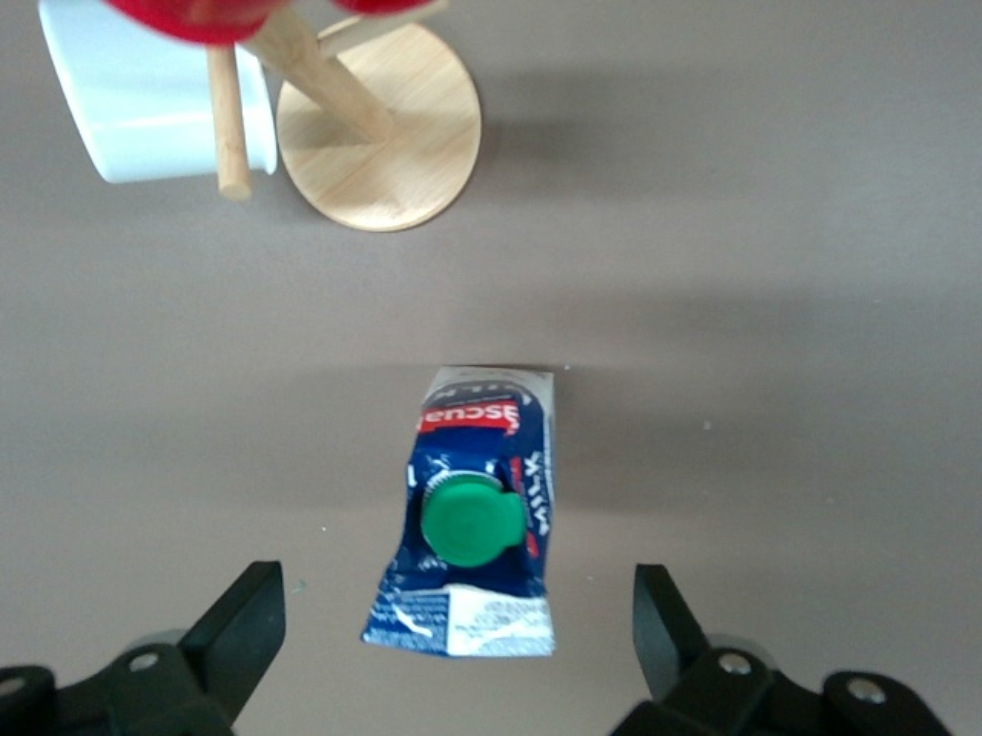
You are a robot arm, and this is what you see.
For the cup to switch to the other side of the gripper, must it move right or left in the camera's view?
right
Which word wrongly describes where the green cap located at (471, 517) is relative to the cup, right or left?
left
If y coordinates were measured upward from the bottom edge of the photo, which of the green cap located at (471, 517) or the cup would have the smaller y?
the green cap
